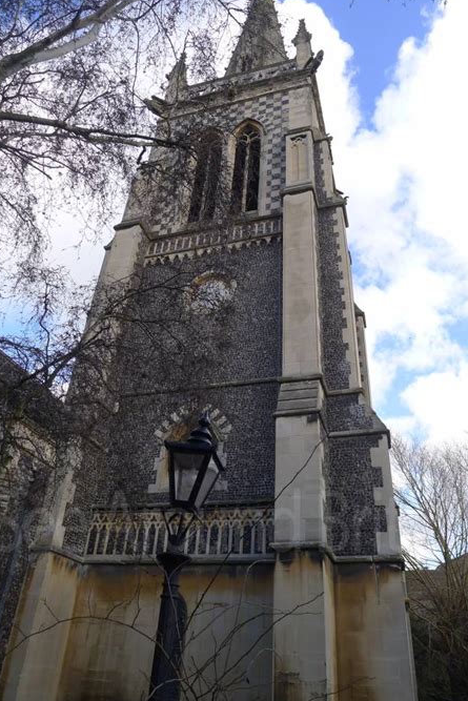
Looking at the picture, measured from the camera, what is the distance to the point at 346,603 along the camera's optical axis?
833 cm

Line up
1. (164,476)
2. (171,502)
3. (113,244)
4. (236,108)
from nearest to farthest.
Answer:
(171,502) → (164,476) → (113,244) → (236,108)

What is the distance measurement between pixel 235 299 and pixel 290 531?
6028mm

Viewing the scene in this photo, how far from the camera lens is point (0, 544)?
29.2ft

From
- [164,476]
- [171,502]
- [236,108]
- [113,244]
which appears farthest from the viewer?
[236,108]

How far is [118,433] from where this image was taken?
10.9 metres

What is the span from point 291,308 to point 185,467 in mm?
7416

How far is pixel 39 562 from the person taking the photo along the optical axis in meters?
8.84

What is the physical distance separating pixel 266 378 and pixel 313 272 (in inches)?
101

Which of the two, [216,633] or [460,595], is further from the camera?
[460,595]

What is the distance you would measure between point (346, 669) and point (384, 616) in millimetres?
934

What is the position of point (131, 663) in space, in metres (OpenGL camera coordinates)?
(-1.60, -4.92, -8.50)

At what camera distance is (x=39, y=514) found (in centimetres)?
942

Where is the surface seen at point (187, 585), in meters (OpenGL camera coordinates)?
(-0.76, -3.87, -8.85)

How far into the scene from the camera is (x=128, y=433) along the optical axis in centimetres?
1118

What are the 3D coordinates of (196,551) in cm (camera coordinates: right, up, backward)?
(-64, -338, -907)

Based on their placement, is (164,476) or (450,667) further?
(450,667)

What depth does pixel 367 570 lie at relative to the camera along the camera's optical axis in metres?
8.45

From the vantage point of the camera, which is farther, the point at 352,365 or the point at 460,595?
the point at 460,595

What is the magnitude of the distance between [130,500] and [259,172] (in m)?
10.3

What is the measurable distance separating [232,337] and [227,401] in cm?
161

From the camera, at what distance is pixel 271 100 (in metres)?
17.7

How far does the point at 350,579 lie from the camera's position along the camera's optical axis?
8.47m
